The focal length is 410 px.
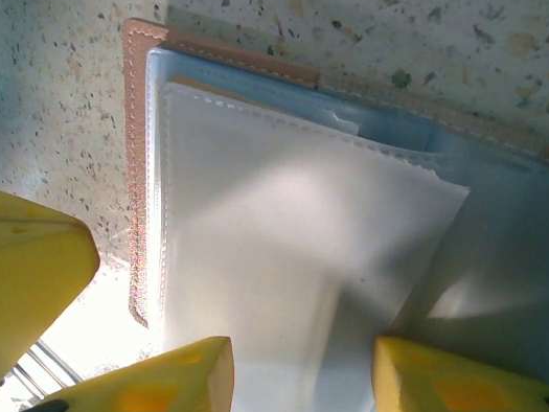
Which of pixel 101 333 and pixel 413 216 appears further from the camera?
pixel 101 333

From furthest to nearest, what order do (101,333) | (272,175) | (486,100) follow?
(101,333) → (272,175) → (486,100)

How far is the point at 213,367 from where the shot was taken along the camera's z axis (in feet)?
0.249

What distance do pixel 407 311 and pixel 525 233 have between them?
0.029 meters

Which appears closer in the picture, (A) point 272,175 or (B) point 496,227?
(B) point 496,227

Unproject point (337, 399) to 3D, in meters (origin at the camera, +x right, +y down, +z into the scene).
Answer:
(0.016, 0.050, 0.104)

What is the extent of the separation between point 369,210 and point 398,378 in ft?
0.102

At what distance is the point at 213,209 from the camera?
10.7cm

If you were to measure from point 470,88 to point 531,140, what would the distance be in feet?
0.045

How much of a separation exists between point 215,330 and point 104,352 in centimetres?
9.7

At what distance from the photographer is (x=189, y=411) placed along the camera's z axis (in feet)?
0.202

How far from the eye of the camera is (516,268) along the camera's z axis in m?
0.069

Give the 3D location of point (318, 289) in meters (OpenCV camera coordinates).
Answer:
(0.010, 0.019, 0.095)

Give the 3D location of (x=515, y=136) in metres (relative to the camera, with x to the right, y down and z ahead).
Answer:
(0.041, -0.012, 0.067)

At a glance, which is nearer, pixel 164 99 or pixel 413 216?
pixel 413 216

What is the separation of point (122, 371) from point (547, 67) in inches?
3.48

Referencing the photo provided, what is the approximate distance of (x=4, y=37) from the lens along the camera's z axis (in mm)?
157

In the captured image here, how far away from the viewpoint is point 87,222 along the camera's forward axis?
6.47 inches

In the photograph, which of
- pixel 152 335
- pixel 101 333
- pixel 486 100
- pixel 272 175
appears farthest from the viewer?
pixel 101 333

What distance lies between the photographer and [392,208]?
7.8cm

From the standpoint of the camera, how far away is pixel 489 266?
7.2 centimetres

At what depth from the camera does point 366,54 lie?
0.079m
